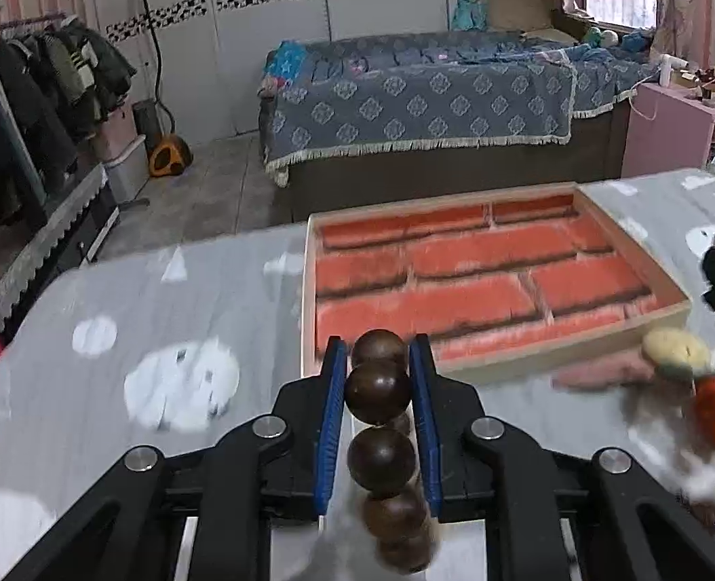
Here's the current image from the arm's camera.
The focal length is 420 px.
Q1. Please report the distance between the lens and pixel (330,153). (in centimetres) Answer in JSON.
A1. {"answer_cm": 152.1}

Q2. From this vantage point, how far off is pixel (229,457) (centimetres)? Answer in JSON.
A2. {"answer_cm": 6.6}

Q3. What's nearer the camera in this picture, pixel (100,517) or pixel (91,314)? Answer in JSON.
A3. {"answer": "pixel (100,517)"}

Q4. Range to pixel (150,168) (centimetres)? Answer in JSON.
A4. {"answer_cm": 284.0}

